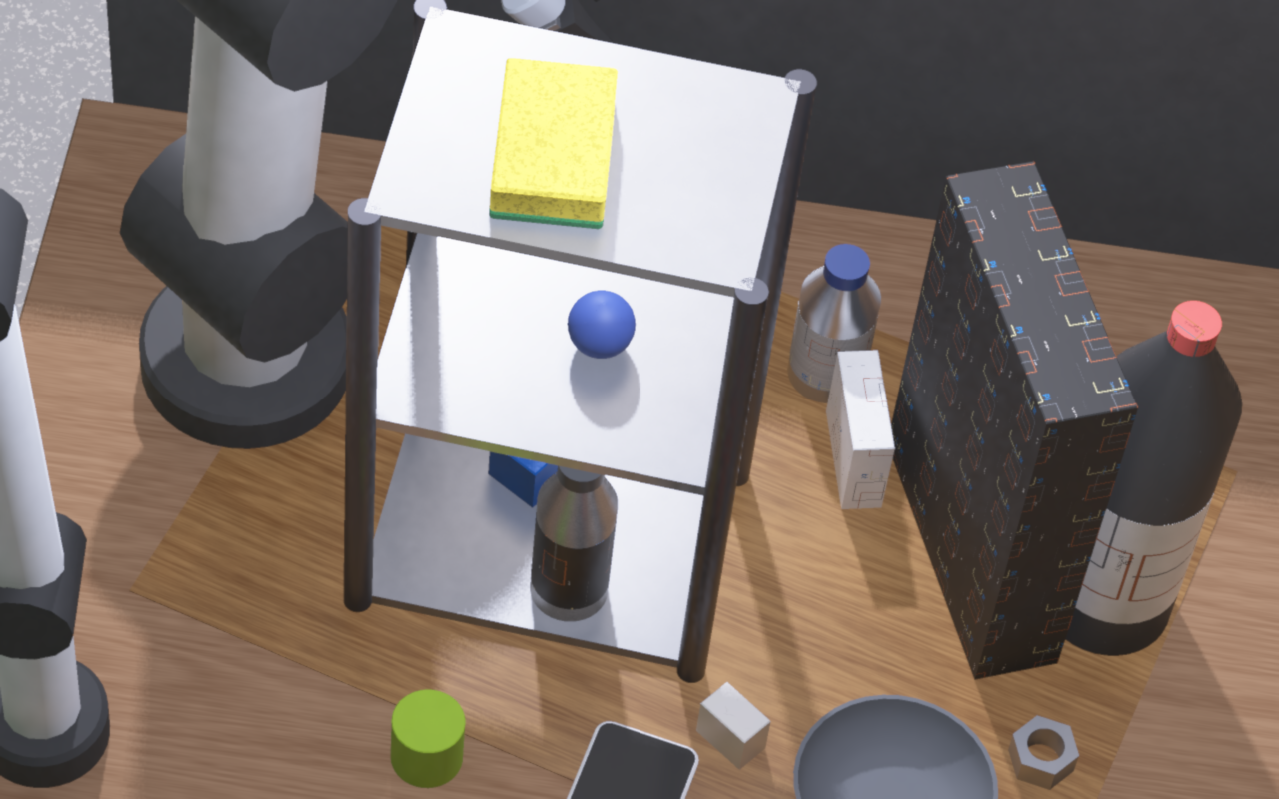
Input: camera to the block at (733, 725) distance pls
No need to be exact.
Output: I'd say 2.3 meters.
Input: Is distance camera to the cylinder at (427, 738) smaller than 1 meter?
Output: Nope
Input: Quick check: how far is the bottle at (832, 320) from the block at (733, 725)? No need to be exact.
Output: About 0.3 meters apart.
